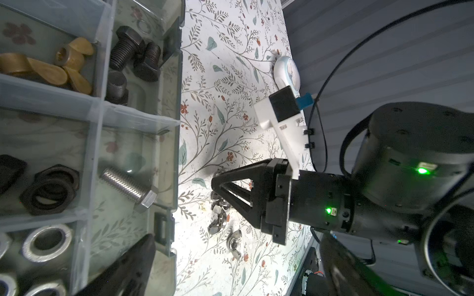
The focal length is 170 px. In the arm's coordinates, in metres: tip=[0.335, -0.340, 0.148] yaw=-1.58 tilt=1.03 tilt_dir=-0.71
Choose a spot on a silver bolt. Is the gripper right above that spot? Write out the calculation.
Silver bolt: pixel (142, 195)
Where the gripper would land: (161, 225)
Offset right in the picture: about -0.015 m
Offset up in the picture: about 0.025 m
Picture right, in the arm's axes = (cos(yaw), sin(yaw)) = (cos(-1.58), sin(-1.58)) = (-0.009, -1.000)
Picture up, in the arm's axes = (-sin(yaw), cos(yaw)) = (1.000, -0.009)
Move = offset right * picture right + offset up * picture up = -0.015 * (-0.009, -1.000) + 0.025 * (1.000, -0.009) = (0.025, 0.015) m
Target = tip + move = (0.335, -0.340) + (0.025, 0.015) = (0.360, -0.325) m
Distance to move = sqrt(0.025^2 + 0.015^2) = 0.029 m
Lined up (within 0.02 m)? 0.029 >= 0.02, so no
